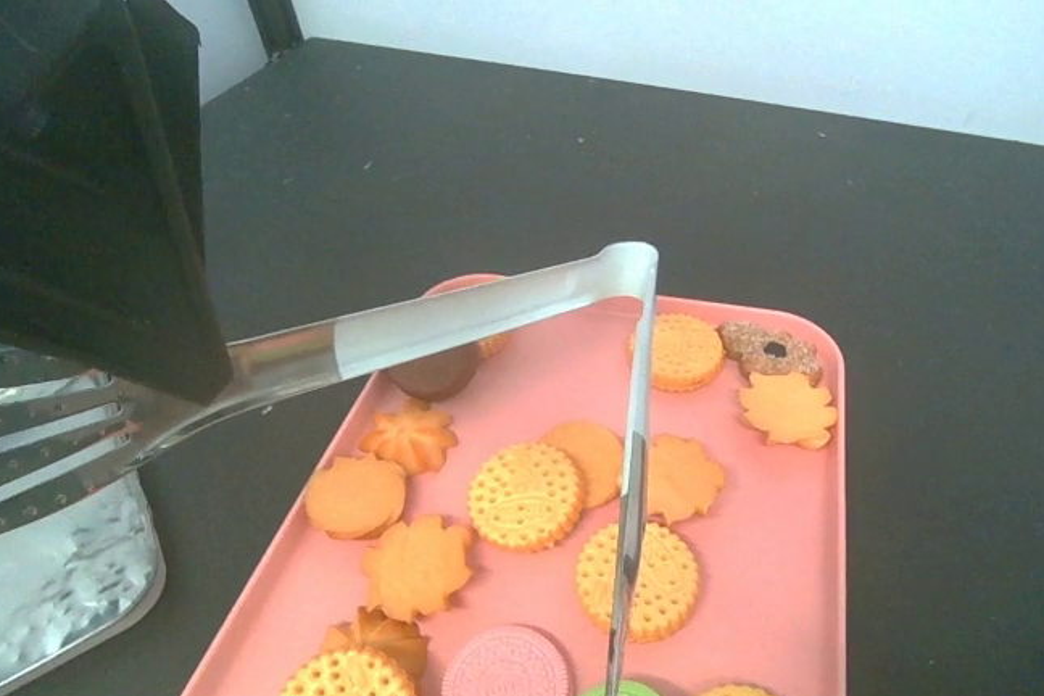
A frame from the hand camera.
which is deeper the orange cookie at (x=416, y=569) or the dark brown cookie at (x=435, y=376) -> the dark brown cookie
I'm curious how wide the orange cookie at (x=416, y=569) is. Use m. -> 0.041 meters
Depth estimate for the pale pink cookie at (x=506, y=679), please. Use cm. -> 24.3 centimeters
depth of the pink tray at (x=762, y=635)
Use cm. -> 25.3 centimeters
